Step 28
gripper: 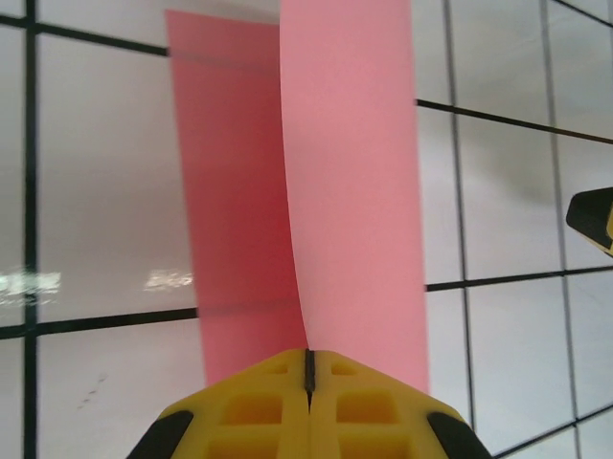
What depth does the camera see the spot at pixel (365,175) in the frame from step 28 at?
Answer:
Somewhere near 7 inches.
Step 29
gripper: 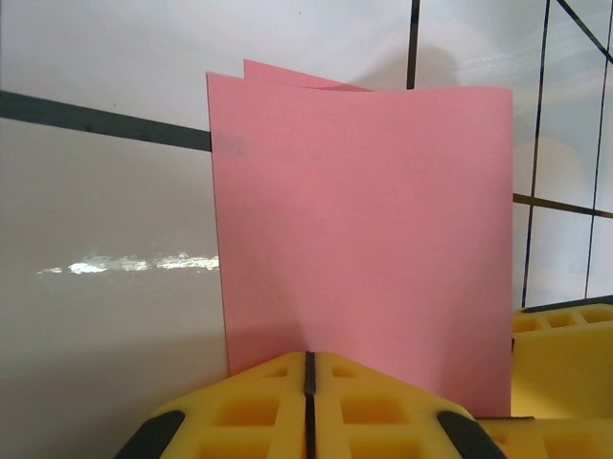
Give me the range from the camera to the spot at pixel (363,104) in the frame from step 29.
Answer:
The spot at pixel (363,104) in the frame from step 29 sits about 4 inches away.
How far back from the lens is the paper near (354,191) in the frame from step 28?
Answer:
Approximately 7 inches.
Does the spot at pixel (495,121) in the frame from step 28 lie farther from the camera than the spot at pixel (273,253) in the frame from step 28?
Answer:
Yes
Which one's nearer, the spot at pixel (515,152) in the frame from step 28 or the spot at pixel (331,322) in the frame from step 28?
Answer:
The spot at pixel (331,322) in the frame from step 28, by the look of it.
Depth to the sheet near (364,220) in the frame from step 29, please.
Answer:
Somewhere near 4 inches.
